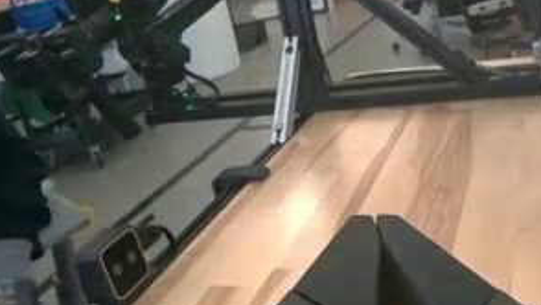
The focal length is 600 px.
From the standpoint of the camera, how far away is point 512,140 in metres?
0.59

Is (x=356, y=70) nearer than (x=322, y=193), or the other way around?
(x=322, y=193)

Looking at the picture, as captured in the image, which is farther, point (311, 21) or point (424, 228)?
point (311, 21)

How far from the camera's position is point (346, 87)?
0.84 m

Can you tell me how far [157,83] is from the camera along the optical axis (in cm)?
87.0

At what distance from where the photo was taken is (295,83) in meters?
0.75

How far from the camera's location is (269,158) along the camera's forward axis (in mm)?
691

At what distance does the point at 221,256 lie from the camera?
504 mm

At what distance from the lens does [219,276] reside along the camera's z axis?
47.3 centimetres

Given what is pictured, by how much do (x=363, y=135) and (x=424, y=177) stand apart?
0.494ft

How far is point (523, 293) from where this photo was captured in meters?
0.37

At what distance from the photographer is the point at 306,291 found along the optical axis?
0.07 m

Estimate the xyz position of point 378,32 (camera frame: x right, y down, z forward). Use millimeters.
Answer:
(146, -162, 788)

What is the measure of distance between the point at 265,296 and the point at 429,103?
0.42 metres

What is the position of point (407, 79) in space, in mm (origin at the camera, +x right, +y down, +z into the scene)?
(188, -99, 798)

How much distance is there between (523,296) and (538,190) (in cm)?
14.9

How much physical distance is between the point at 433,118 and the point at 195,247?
0.34 metres

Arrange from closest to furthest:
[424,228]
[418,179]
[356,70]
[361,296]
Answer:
[361,296] → [424,228] → [418,179] → [356,70]

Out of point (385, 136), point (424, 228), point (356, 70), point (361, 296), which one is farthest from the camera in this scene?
point (356, 70)

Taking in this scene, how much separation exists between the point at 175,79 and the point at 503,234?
1.834 ft

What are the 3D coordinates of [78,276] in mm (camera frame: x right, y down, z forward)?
(-140, 91, 449)

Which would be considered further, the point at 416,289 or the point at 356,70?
the point at 356,70
